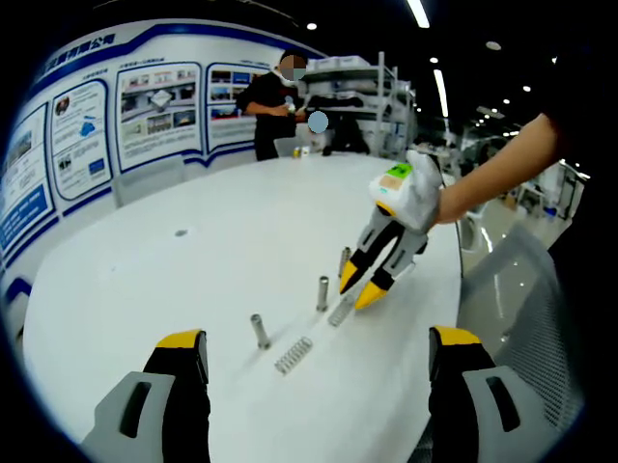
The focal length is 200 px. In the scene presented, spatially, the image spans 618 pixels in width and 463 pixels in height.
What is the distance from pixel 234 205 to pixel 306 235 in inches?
11.51

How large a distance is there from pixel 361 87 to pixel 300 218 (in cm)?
334.2

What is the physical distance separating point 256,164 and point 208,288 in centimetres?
107.4

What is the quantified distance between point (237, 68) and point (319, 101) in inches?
46.19

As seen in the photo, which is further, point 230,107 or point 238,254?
point 230,107

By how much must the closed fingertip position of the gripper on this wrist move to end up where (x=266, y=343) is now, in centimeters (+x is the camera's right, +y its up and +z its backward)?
(-6.2, -7.1, -10.3)

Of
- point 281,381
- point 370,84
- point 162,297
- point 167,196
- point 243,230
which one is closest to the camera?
point 281,381

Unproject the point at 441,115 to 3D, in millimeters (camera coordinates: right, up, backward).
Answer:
(2915, 2774, -3389)

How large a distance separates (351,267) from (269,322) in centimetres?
13.5

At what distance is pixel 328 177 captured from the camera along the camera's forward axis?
35.85 inches

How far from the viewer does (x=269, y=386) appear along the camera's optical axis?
0.584ft

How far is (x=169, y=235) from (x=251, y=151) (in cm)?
239.0

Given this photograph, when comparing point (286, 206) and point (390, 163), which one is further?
point (390, 163)

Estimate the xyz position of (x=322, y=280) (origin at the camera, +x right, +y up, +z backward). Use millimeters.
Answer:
(10, -55, -255)

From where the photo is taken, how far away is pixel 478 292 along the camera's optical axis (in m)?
0.263

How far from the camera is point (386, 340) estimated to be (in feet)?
0.764

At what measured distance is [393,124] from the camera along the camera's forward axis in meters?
2.630

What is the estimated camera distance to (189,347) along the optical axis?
0.238 ft

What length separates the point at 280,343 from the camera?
230mm

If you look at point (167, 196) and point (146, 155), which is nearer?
point (167, 196)

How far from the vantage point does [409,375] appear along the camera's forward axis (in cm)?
18.3

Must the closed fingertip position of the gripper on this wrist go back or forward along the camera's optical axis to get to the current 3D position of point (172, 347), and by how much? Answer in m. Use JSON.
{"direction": "back", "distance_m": 0.047}

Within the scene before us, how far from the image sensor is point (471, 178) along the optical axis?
0.204 meters

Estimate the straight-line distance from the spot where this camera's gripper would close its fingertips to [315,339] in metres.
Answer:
0.142

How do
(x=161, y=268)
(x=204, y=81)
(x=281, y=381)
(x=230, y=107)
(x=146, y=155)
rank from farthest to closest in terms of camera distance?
1. (x=230, y=107)
2. (x=204, y=81)
3. (x=146, y=155)
4. (x=161, y=268)
5. (x=281, y=381)

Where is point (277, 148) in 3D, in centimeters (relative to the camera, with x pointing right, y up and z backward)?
(-28.0, 67.9, -144.9)

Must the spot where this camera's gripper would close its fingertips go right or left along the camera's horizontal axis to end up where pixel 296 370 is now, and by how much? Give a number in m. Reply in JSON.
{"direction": "left", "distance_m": 0.023}
